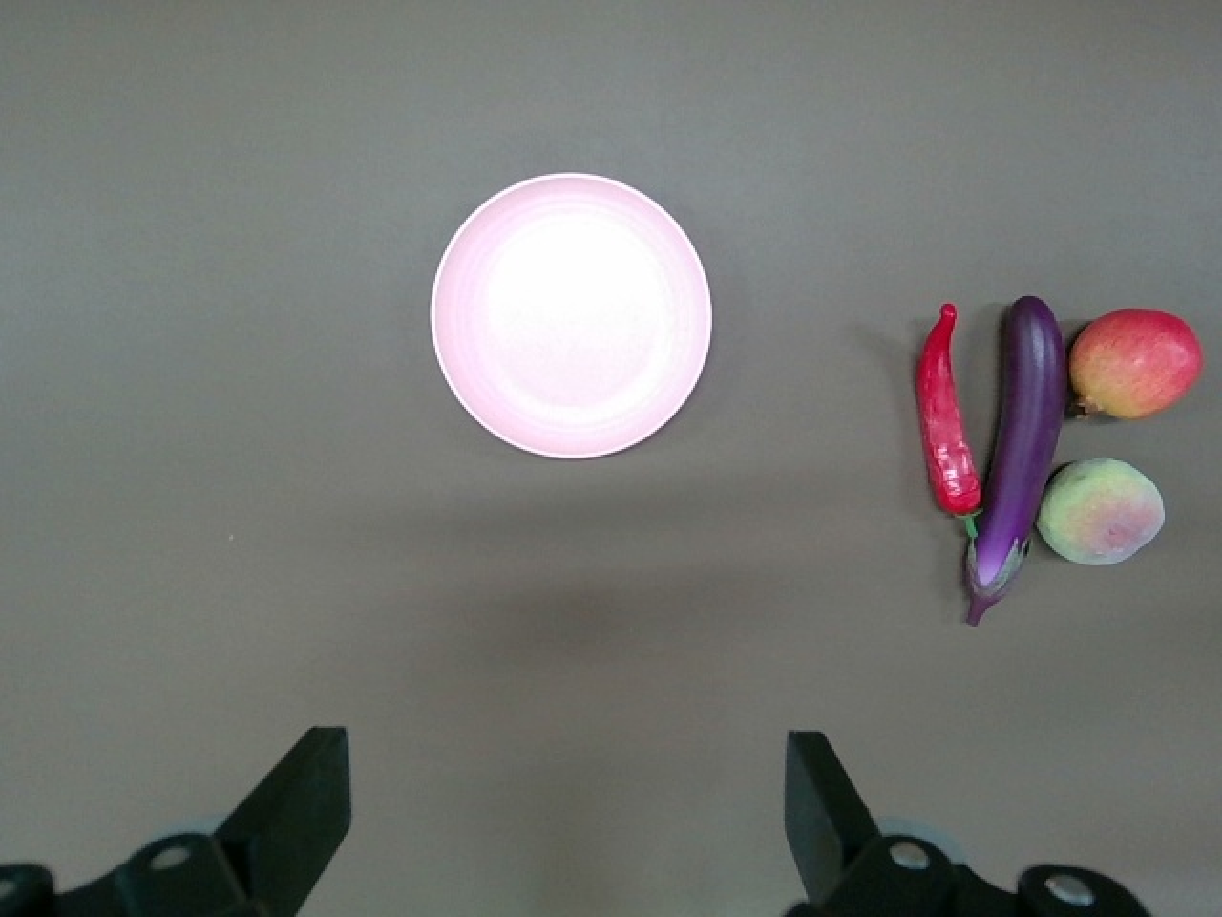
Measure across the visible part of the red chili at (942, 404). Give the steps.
True size ≈ 14.5 cm
Endpoints: (932, 327), (958, 516)
Size in the image = sqrt((958 - 932)^2 + (516 - 327)^2) = 191 px
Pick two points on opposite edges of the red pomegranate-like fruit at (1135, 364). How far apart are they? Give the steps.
True size ≈ 7.5 cm
Endpoints: (1135, 310), (1135, 417)
Size in the image = 417 - 310 = 107 px
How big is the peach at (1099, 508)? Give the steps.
True size ≈ 7.6 cm
Endpoints: (1099, 459), (1099, 564)
Size in the image = 564 - 459 = 105 px
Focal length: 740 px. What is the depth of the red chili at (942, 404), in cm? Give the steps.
Depth = focal length * true size / size in the image = 740 * 14.5 / 191 = 56.2 cm
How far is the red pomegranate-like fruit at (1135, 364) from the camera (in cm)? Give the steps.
Depth = focal length * true size / size in the image = 740 * 7.5 / 107 = 51.9 cm
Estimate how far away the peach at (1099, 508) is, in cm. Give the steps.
Depth = focal length * true size / size in the image = 740 * 7.6 / 105 = 53.6 cm
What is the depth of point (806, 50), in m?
0.515
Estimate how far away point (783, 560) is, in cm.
58.1
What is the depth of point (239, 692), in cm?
59.3
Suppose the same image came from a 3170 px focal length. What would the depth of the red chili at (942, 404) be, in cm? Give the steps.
Depth = focal length * true size / size in the image = 3170 * 14.5 / 191 = 240.7 cm
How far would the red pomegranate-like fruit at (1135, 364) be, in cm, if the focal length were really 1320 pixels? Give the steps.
Depth = focal length * true size / size in the image = 1320 * 7.5 / 107 = 92.5 cm
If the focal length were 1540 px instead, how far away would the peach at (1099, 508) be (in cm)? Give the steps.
Depth = focal length * true size / size in the image = 1540 * 7.6 / 105 = 111.5 cm
